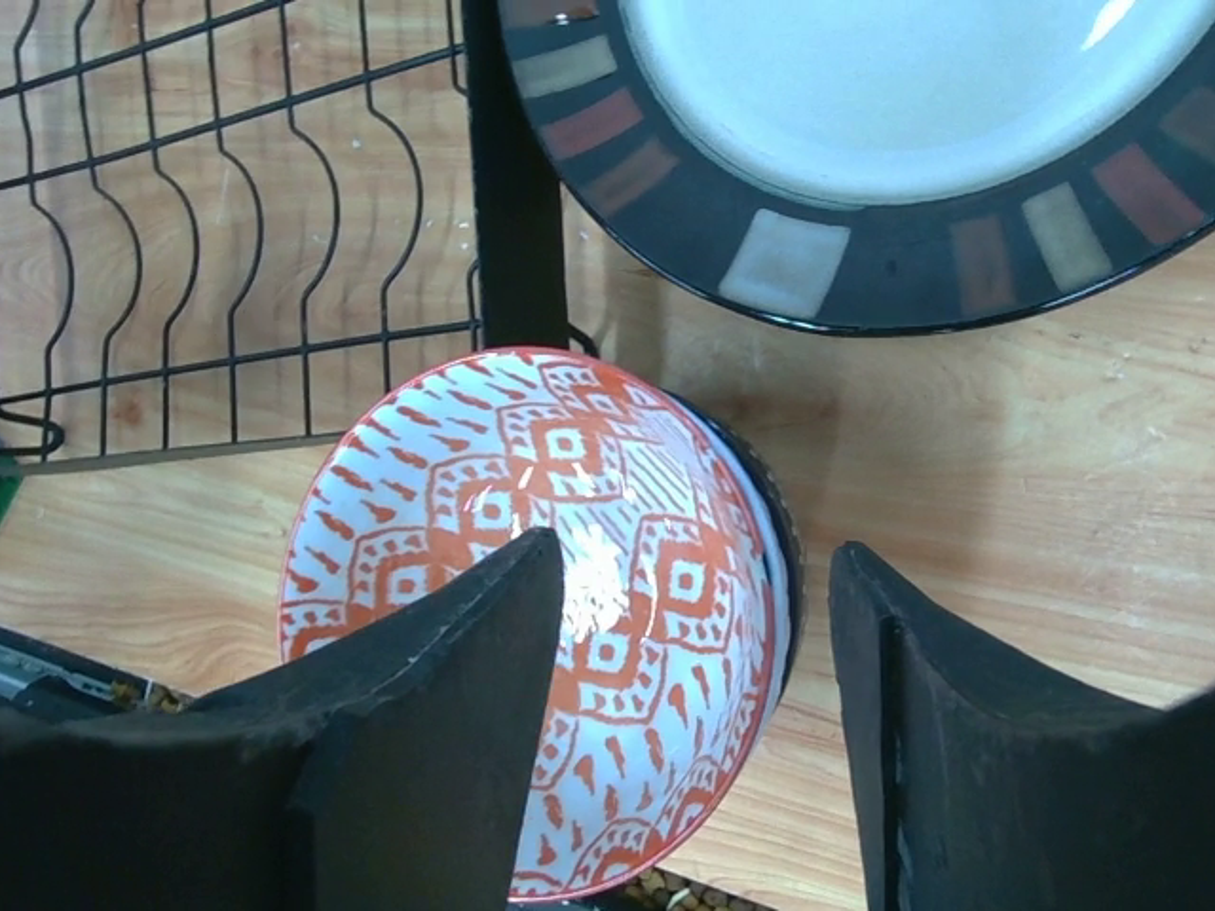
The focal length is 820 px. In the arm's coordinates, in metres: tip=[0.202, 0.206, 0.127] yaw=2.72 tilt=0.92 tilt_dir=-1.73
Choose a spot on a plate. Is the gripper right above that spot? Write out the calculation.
Plate: pixel (881, 166)
Going straight down, the gripper lands at: (723, 539)
Gap right in the image ~ 0.025 m
Gap up in the image ~ 0.088 m
Image right, in the arm's axes = (cos(yaw), sin(yaw)) = (cos(2.72), sin(2.72)) = (-0.912, 0.409)
Image up, in the arm's axes = (-sin(yaw), cos(yaw)) = (-0.409, -0.912)
Move = gap right * image right + gap up * image up = 0.025 * (-0.912, 0.409) + 0.088 * (-0.409, -0.912) = (-0.059, -0.070) m
New position = tip + move = (0.202, 0.206) + (-0.059, -0.070) = (0.143, 0.136) m
Distance to move = sqrt((-0.059)**2 + (-0.070)**2) = 0.092 m
Lined up (within 0.02 m)? 0.092 >= 0.02, so no
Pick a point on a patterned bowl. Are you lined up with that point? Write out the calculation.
Patterned bowl: pixel (523, 441)
Going straight down, the gripper lands at: (723, 539)
Gap right in the image ~ -0.048 m
Gap up in the image ~ 0.020 m
Image right, in the arm's axes = (cos(yaw), sin(yaw)) = (cos(2.72), sin(2.72)) = (-0.912, 0.409)
Image up, in the arm's axes = (-sin(yaw), cos(yaw)) = (-0.409, -0.912)
Move = gap right * image right + gap up * image up = -0.048 * (-0.912, 0.409) + 0.020 * (-0.409, -0.912) = (0.036, -0.038) m
New position = tip + move = (0.202, 0.206) + (0.036, -0.038) = (0.238, 0.168) m
Distance to move = sqrt(0.036**2 + (-0.038)**2) = 0.052 m
Lined up (within 0.02 m)? 0.052 >= 0.02, so no
